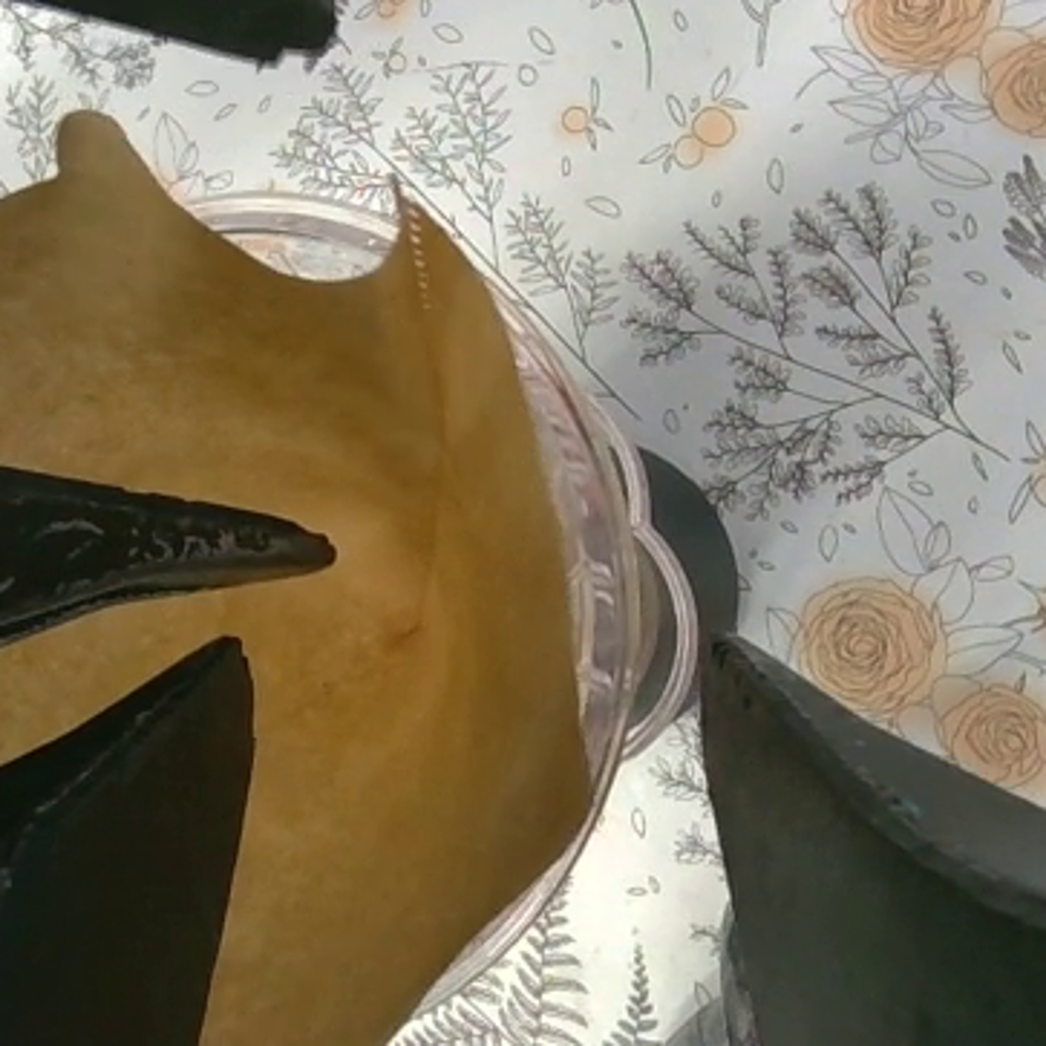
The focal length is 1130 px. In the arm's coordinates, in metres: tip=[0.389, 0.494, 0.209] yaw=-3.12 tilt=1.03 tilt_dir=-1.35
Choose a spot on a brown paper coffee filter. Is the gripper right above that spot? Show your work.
Brown paper coffee filter: at (85, 335)
Going straight down, the gripper lands at: (679, 662)
Error right in the picture ≈ -0.043 m
Error up in the picture ≈ 0.042 m
Picture right, in the arm's axes = (cos(yaw), sin(yaw)) = (cos(-3.12), sin(-3.12)) = (-1.000, -0.022)
Picture up, in the arm's axes = (-sin(yaw), cos(yaw)) = (0.022, -1.000)
Move = error right * picture right + error up * picture up = -0.043 * (-1.000, -0.022) + 0.042 * (0.022, -1.000) = (0.044, -0.041) m
Target = tip + move = (0.389, 0.494) + (0.044, -0.041) = (0.433, 0.453) m
Length of the move = sqrt(0.044^2 + (-0.041)^2) = 0.060 m
Lined up (within 0.02 m)? 0.060 >= 0.02, so no
